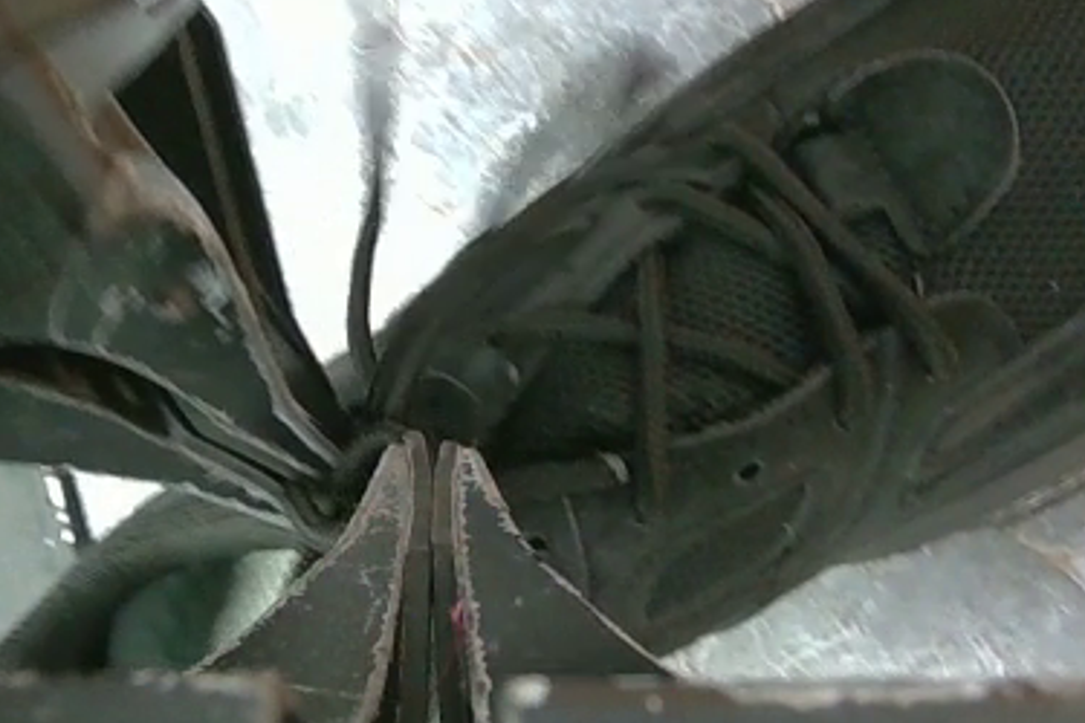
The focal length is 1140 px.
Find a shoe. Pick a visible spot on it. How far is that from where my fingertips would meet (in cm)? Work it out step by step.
Where the fingertips would meet: at (437, 479), depth ≈ 14.9 cm
Shoe: at (967, 224), depth ≈ 15.8 cm
Forward = object depth - fingertip depth = 15.8 - 14.9 = 0.9 cm
Right of the fingertips ≈ 7.4 cm
Down from the fingertips ≈ -3.4 cm
Total distance = √(forward² + right² + down²) = √(0.9² + 7.4² + (-3.4)²) = 8.2 cm
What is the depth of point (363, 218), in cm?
30.3
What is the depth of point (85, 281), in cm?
9.8
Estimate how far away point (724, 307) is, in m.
0.160
